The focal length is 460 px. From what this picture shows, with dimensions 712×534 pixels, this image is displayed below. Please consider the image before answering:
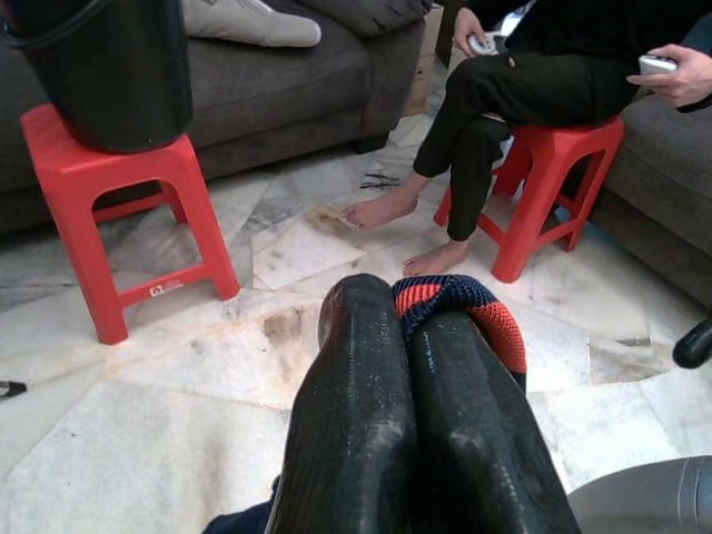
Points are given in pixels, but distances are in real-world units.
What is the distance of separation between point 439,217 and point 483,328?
54.63 inches

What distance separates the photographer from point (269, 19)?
119.8 centimetres

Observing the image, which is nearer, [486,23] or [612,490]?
[612,490]

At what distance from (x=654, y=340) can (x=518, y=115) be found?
28.74 inches

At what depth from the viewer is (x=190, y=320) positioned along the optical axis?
42.14 inches

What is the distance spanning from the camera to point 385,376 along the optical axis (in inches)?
2.41

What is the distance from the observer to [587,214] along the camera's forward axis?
1.345 m

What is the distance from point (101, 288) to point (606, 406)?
3.758 ft

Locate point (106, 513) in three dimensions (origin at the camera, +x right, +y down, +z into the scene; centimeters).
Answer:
(-44.2, 43.1, 77.5)

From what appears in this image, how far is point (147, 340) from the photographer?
40.07 inches

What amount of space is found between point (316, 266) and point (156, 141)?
54.1 centimetres

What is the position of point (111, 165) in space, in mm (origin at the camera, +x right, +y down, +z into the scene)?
(-457, -184, 819)

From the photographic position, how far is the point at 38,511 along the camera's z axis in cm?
76.8

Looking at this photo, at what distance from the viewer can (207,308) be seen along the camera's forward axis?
43.41 inches

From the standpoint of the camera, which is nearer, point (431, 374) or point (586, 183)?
point (431, 374)

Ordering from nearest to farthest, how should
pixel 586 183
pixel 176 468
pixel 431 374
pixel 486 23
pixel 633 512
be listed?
pixel 431 374 < pixel 633 512 < pixel 176 468 < pixel 486 23 < pixel 586 183

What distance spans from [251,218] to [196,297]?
333 mm

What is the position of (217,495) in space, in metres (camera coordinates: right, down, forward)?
(-0.261, 0.420, 0.814)

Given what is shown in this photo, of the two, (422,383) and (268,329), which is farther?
(268,329)

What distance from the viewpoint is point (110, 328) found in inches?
38.49

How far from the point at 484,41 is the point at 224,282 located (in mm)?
818

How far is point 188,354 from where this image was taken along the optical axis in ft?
3.305

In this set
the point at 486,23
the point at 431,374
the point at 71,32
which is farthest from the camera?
the point at 486,23
